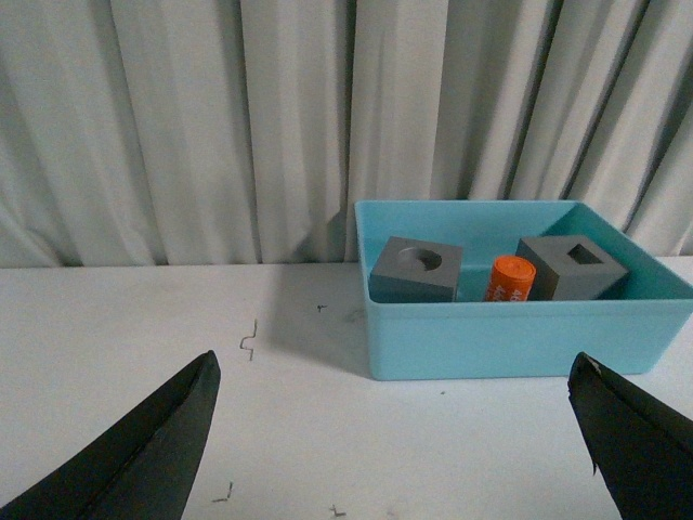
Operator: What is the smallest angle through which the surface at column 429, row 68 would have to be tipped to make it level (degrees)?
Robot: 89
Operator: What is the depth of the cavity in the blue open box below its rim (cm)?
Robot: 9.8
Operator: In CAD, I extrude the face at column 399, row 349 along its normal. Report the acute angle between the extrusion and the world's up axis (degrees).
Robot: 85
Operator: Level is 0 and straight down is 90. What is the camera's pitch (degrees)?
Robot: 31
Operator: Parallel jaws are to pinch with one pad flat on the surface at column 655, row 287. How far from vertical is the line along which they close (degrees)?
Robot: 75
